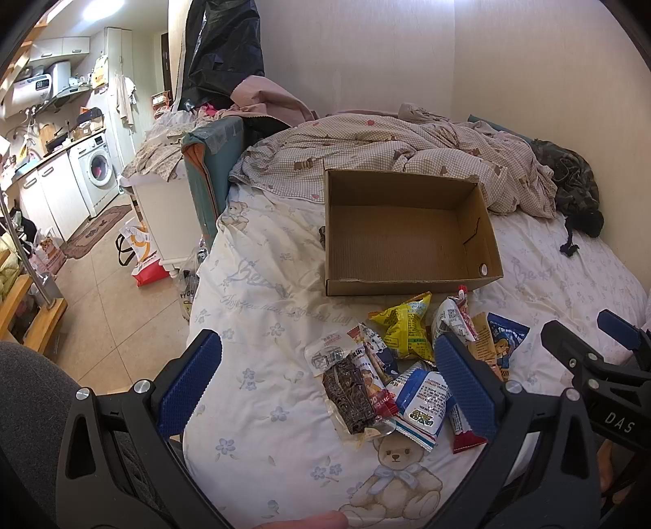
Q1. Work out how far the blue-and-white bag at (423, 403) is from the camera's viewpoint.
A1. That's 21.2 centimeters.

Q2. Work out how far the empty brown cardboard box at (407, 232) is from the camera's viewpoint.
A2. That's 45.3 centimeters.

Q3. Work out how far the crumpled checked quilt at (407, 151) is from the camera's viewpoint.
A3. That's 68.1 centimeters.

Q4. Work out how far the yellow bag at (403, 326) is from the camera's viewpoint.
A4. That's 28.7 centimeters.

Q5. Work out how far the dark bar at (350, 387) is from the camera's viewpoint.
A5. That's 26.1 centimeters.

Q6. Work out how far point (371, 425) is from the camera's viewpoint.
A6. That's 21.9 centimeters.

